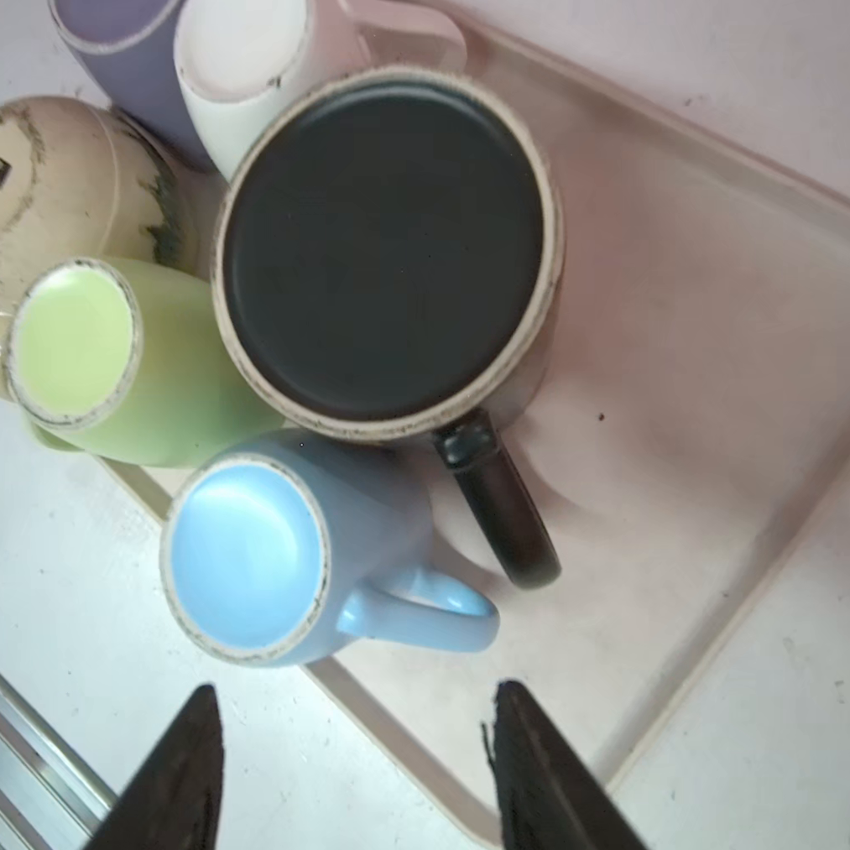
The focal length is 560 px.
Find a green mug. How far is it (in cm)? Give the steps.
Location: (125, 378)
Edges: (66, 263), (180, 465)
Apparent size = sqrt((180 - 66)^2 + (465 - 263)^2) = 232 px
True size ≈ 8.3 cm
Distance = focal length * true size / apparent size = 560 * 8.3 / 232 = 20.0 cm
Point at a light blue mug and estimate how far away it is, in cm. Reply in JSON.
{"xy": [299, 529], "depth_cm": 16.4}
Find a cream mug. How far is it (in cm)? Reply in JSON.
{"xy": [58, 182], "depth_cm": 22.8}
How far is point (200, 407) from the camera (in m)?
0.219
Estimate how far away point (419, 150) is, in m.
0.158
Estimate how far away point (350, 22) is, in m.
0.197
